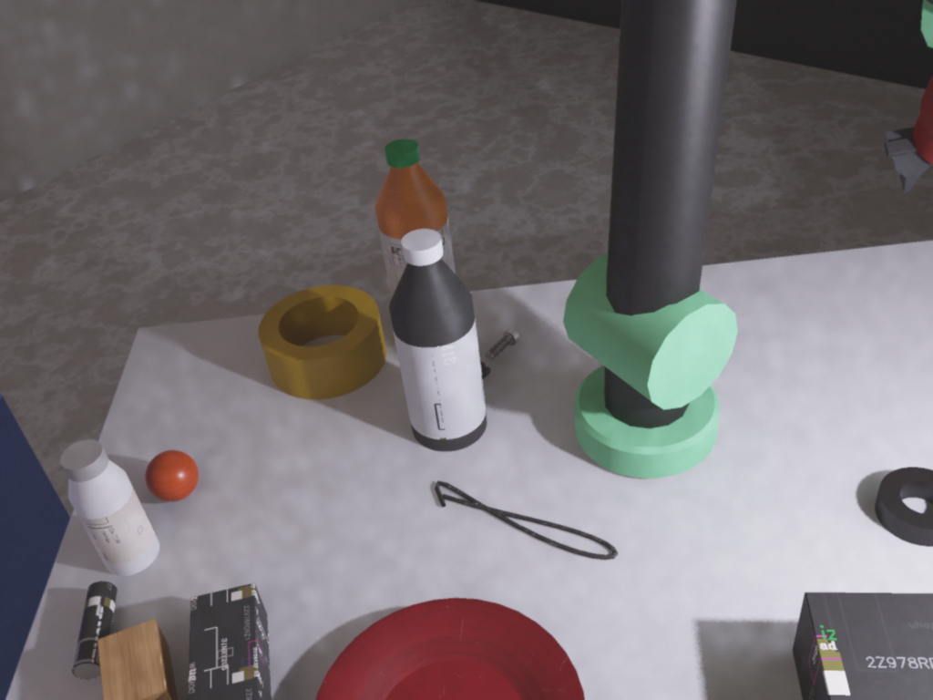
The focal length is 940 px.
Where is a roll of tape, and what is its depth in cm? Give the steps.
Location: (329, 361)
Edge pixels: (264, 354), (382, 330)
Apparent size = sqrt((382 - 264)^2 + (354 - 330)^2) = 120 px
Actual size ≈ 10.9 cm
Depth = focal length * actual size / apparent size = 940 * 10.9 / 120 = 85.4 cm
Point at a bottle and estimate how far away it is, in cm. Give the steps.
Location: (437, 347)
Edge pixels: (397, 347), (476, 333)
Apparent size = sqrt((476 - 397)^2 + (347 - 333)^2) = 80 px
Actual size ≈ 6.3 cm
Depth = focal length * actual size / apparent size = 940 * 6.3 / 80 = 74.0 cm
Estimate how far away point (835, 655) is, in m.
0.549
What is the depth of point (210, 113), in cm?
323.1
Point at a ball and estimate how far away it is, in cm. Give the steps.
Location: (171, 476)
Edge pixels: (145, 476), (198, 476)
Apparent size = 198 - 145 = 53 px
Actual size ≈ 4.1 cm
Depth = focal length * actual size / apparent size = 940 * 4.1 / 53 = 72.7 cm
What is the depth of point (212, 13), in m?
3.203
